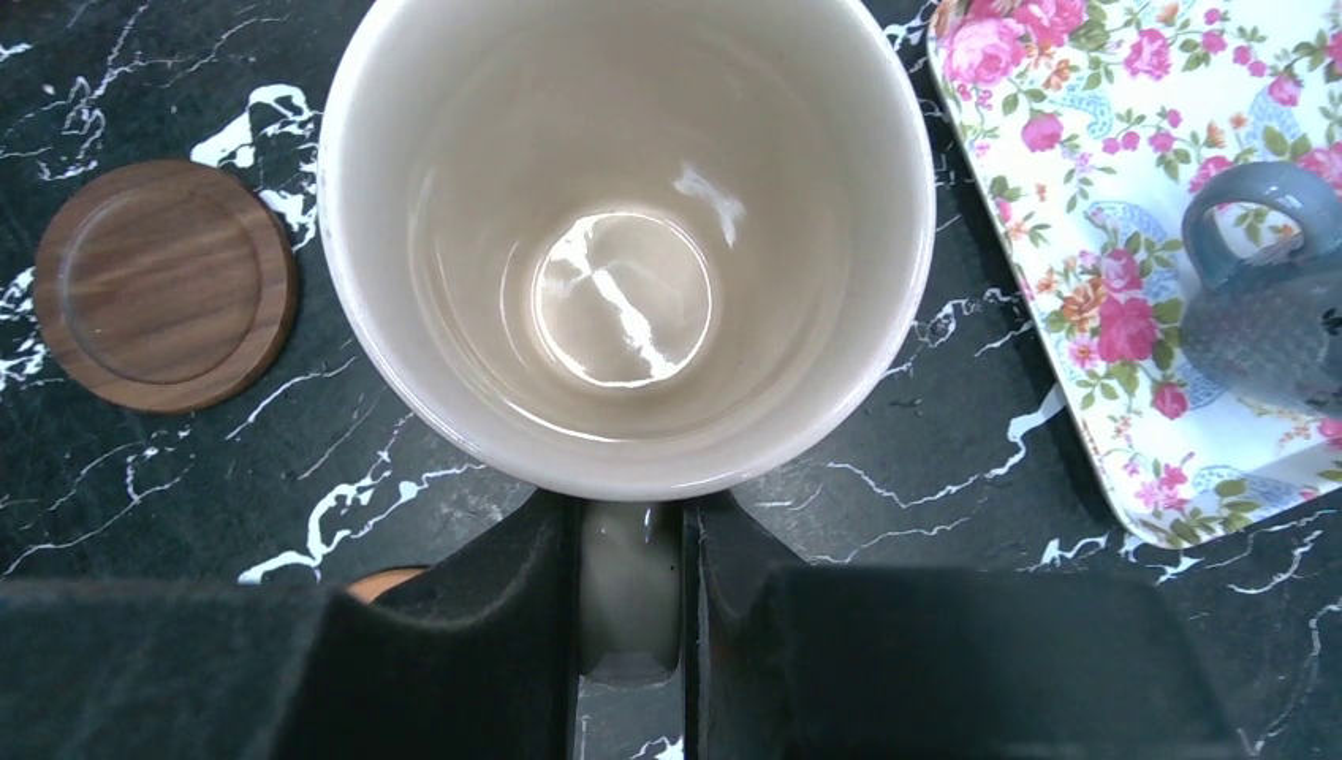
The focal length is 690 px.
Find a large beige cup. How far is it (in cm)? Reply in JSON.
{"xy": [625, 238], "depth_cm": 15.1}
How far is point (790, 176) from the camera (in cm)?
12.7
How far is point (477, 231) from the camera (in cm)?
13.0
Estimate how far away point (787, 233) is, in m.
0.132
